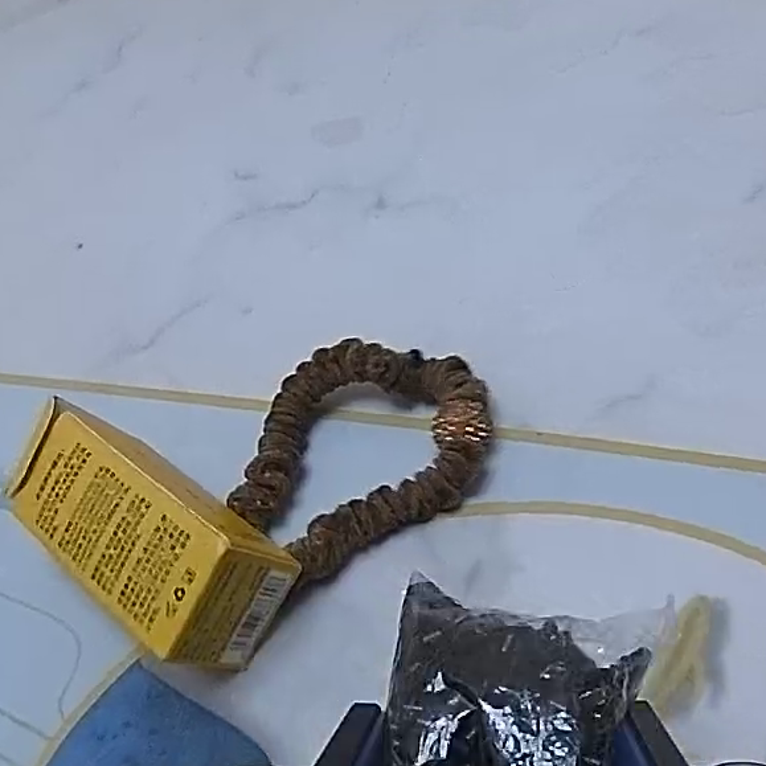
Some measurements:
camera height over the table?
about 20.7 centimetres
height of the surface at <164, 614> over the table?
about 3.0 centimetres
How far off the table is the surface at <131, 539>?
about 3.4 centimetres
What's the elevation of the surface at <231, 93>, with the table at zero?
about 0.0 centimetres
